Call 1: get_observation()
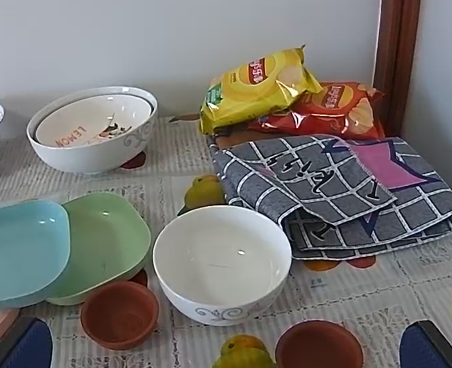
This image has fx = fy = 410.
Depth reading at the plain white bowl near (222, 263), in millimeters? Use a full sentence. The z-distance from the camera to the plain white bowl near (222, 263) is 393 millimeters.
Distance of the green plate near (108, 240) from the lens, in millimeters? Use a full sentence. The estimated depth of the green plate near (108, 240) from the camera is 453 millimeters.
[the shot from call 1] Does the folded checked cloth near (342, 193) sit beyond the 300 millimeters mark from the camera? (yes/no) Yes
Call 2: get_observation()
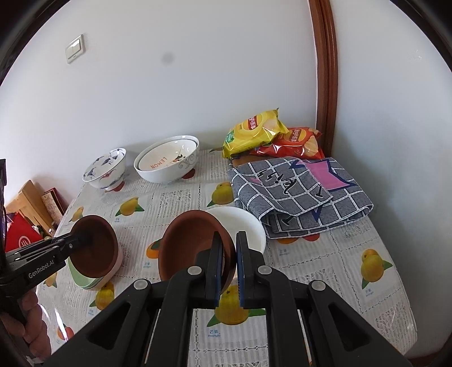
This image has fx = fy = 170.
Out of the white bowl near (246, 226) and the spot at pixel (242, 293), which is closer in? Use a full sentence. Comparing the white bowl near (246, 226) with the spot at pixel (242, 293), the nearer to the camera is the spot at pixel (242, 293).
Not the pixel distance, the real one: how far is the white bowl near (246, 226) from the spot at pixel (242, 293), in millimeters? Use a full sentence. From the white bowl near (246, 226) to the spot at pixel (242, 293) it is 201 millimeters.
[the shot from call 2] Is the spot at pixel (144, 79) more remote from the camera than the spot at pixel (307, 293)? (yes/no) Yes
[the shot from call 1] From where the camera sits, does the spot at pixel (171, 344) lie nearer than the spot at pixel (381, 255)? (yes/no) Yes
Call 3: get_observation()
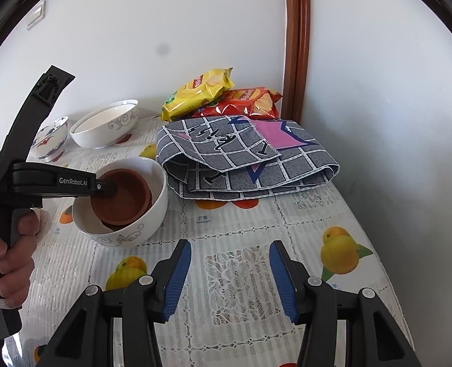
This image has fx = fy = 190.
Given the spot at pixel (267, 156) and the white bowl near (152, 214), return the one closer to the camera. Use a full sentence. In this photo, of the spot at pixel (267, 156) and the white bowl near (152, 214), the one closer to the camera is the white bowl near (152, 214).
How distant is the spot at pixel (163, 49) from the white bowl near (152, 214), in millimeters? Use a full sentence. The distance of the white bowl near (152, 214) from the spot at pixel (163, 49) is about 485 millimeters.
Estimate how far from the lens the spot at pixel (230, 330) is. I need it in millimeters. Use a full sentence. The z-distance from the camera to the spot at pixel (230, 330) is 132 millimeters.
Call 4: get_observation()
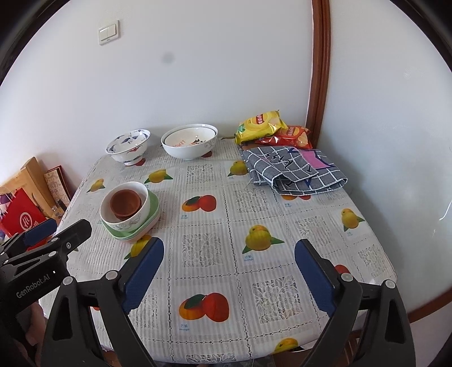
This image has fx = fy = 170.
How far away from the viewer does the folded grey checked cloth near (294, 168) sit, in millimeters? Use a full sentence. The camera is separated from the folded grey checked cloth near (294, 168) by 469 millimeters.
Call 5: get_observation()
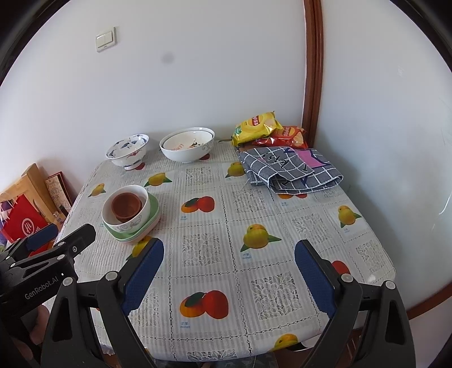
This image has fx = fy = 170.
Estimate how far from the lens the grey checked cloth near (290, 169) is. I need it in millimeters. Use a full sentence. Along the camera's viewing axis, the grey checked cloth near (290, 169) is 475 millimeters out.
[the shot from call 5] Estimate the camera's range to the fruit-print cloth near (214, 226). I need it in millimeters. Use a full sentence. Relative to the camera, the fruit-print cloth near (214, 226) sits at a depth of 379 millimeters.
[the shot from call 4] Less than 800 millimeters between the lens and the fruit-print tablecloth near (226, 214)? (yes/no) Yes
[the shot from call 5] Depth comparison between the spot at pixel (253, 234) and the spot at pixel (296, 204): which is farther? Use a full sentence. Of the pair the spot at pixel (253, 234) and the spot at pixel (296, 204), the one farther out is the spot at pixel (296, 204).
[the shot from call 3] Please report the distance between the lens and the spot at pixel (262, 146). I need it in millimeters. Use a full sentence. Seen from the camera, the spot at pixel (262, 146) lies at a depth of 291 millimeters.
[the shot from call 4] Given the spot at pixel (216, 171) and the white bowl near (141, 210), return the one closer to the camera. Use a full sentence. For the spot at pixel (216, 171) versus the white bowl near (141, 210), closer to the camera is the white bowl near (141, 210).
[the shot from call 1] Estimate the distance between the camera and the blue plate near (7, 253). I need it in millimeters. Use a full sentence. Along the camera's viewing axis, the blue plate near (7, 253) is 394 millimeters out.
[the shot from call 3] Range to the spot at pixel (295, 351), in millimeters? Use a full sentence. The spot at pixel (295, 351) has a depth from the camera of 110 millimeters.
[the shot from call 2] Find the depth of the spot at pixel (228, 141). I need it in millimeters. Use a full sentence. The depth of the spot at pixel (228, 141) is 454 millimeters.
